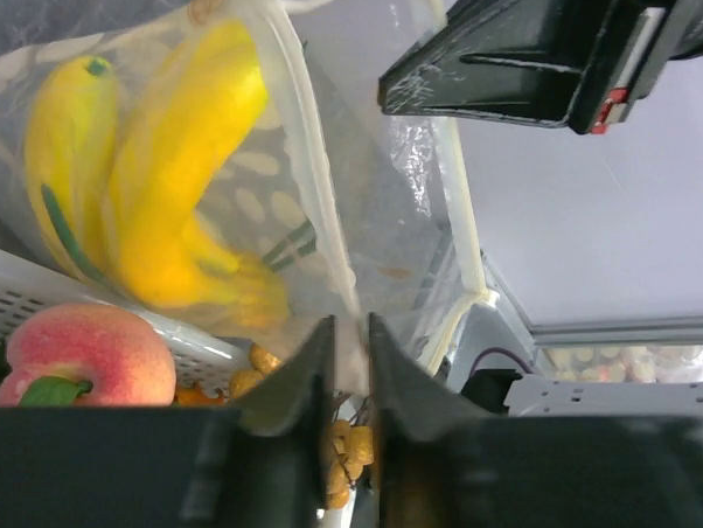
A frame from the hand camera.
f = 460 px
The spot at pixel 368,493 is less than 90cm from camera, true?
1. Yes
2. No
1
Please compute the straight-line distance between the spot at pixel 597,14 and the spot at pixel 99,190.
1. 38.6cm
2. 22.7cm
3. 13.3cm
2
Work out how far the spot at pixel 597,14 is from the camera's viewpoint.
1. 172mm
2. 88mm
1
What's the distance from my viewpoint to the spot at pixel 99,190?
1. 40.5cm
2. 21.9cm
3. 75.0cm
2
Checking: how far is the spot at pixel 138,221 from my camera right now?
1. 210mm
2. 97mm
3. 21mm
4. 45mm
1
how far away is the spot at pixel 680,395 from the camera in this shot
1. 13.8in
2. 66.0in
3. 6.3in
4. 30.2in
1
